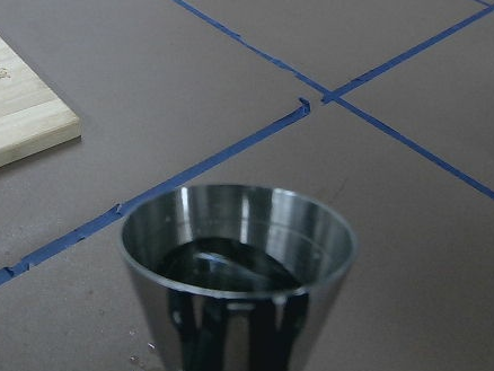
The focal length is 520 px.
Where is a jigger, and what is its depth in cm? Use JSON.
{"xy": [240, 266], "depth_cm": 13.2}
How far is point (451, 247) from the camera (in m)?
0.39
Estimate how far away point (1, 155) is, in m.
0.39
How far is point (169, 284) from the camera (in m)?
0.10
